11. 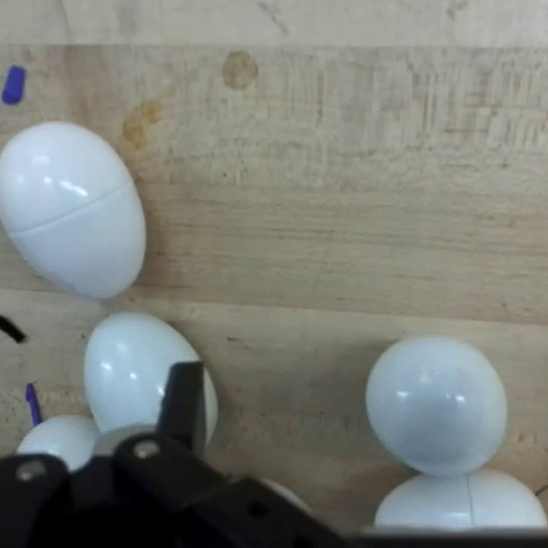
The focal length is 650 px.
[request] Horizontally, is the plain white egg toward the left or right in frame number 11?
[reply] right
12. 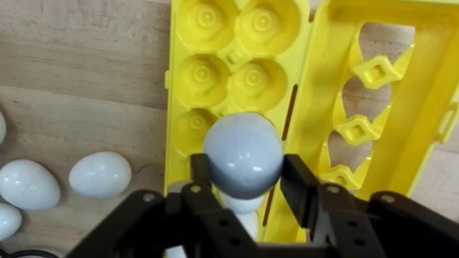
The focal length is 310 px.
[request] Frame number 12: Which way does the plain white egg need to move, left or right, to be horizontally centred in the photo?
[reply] right
